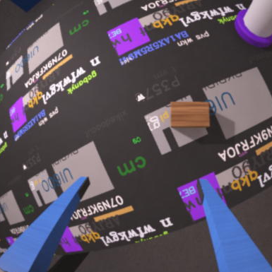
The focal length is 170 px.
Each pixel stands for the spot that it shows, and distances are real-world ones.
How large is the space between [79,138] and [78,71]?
13.5 cm

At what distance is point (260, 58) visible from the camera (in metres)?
0.222

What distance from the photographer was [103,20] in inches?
11.82

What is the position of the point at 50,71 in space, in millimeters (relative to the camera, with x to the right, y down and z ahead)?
(-203, -148, 331)

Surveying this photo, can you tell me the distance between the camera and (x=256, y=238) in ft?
3.053

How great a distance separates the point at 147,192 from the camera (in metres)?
0.275

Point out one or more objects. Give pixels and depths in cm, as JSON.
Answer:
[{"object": "block", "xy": [189, 114], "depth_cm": 21.8}]

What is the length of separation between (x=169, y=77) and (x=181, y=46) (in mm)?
65

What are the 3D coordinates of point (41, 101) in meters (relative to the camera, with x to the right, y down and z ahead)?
(-0.221, -0.079, 0.336)

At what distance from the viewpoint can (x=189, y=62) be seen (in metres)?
0.257

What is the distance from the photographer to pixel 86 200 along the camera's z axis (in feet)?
1.003

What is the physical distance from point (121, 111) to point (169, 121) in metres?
0.085

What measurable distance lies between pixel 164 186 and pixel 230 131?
146 mm

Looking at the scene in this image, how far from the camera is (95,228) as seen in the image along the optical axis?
0.993 feet

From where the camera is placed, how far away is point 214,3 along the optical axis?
24.1 cm
